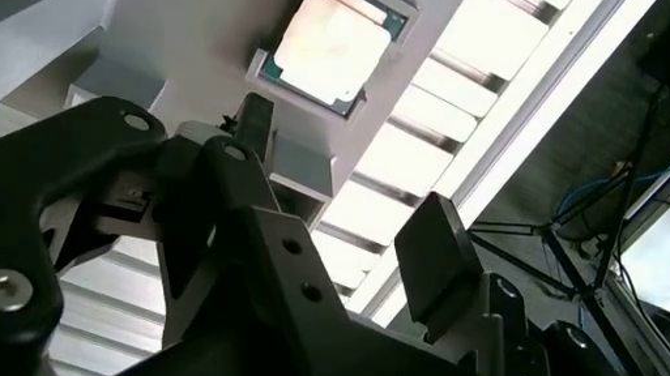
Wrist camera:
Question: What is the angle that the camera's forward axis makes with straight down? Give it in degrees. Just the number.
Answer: 34

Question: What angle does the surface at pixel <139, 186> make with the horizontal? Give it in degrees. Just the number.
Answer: 31

